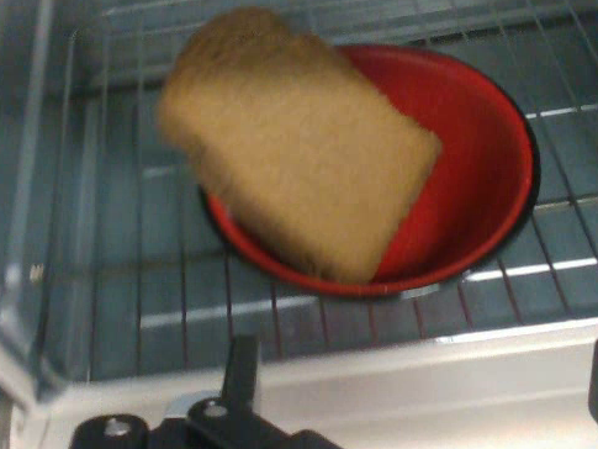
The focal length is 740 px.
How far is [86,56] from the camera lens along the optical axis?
1.896 ft

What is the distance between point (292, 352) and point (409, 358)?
0.069 metres

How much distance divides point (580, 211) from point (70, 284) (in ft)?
1.033

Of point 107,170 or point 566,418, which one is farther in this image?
point 107,170

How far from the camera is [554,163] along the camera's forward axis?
48.0cm

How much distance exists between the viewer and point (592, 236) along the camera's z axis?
1.468 ft

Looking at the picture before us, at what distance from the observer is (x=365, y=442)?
37.5 centimetres

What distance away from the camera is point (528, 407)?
14.82 inches

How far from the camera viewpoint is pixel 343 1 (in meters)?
0.577

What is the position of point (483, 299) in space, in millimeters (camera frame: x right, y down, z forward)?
(107, 43, 434)

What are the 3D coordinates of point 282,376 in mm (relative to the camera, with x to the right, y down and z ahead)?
(-9, 81, 398)

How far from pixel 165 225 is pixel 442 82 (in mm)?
198

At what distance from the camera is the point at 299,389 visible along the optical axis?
39.4 centimetres

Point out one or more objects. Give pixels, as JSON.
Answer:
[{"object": "red bowl", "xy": [472, 186]}]

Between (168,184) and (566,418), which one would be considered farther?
(168,184)

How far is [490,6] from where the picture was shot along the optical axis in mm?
560

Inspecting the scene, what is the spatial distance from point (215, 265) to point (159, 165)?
9.4cm
